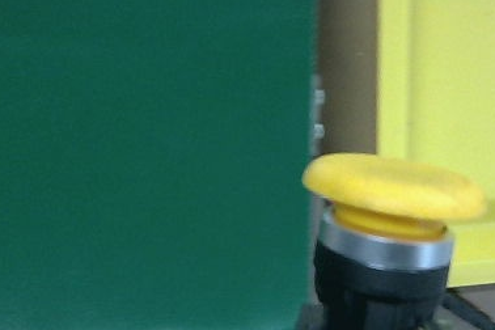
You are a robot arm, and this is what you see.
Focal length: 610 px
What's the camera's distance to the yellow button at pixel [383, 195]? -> It's about 129 millimeters away.
